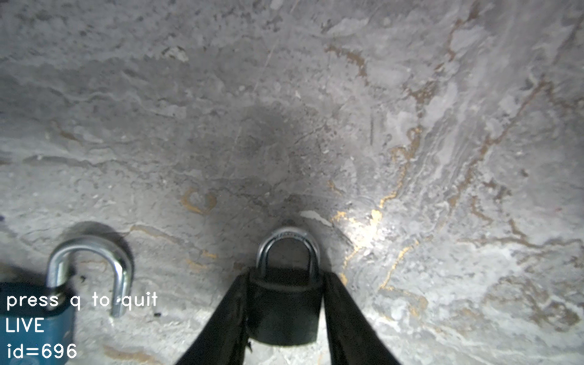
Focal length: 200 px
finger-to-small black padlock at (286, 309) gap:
1.2 centimetres
